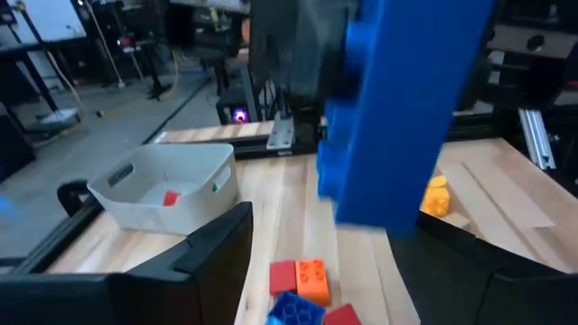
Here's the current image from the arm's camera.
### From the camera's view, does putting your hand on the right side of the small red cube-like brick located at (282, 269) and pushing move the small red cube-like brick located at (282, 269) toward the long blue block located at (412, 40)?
no

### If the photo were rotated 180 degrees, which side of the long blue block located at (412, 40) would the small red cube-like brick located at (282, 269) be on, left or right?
right

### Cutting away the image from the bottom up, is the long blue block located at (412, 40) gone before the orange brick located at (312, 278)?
no

